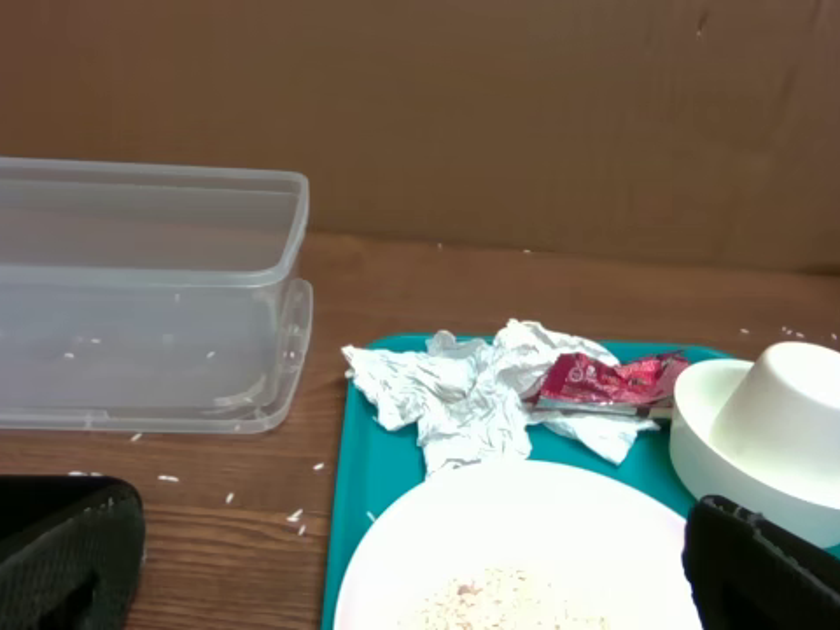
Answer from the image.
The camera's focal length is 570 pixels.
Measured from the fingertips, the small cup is 26 cm away.
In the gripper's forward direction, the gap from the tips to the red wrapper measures 22 cm.
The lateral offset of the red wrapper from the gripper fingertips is 10 cm to the right.
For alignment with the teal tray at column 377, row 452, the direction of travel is left.
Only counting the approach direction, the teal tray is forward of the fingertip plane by 19 cm.
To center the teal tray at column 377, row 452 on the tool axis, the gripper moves 2 cm to the left and 15 cm down.
